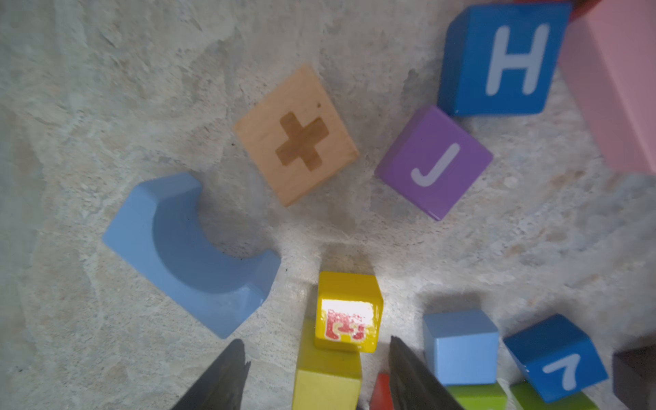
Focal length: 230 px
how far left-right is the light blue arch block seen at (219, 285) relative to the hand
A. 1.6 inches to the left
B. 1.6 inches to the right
A
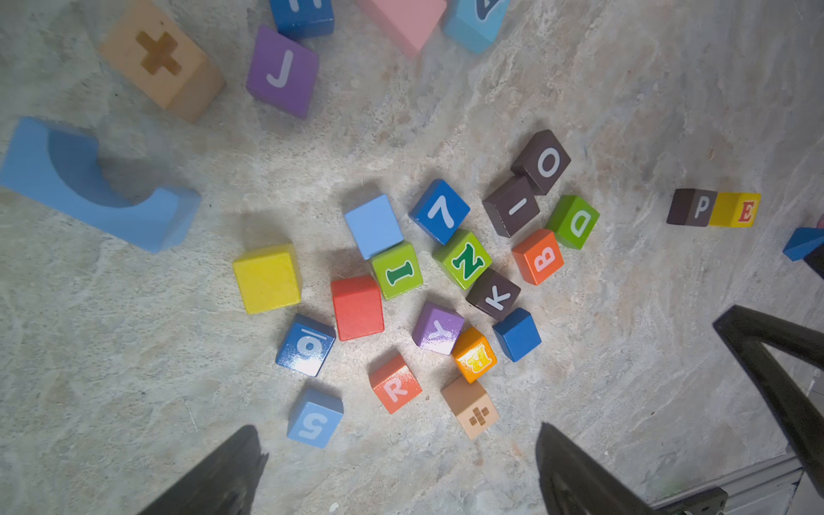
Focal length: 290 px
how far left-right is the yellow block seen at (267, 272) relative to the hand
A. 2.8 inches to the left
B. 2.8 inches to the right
A
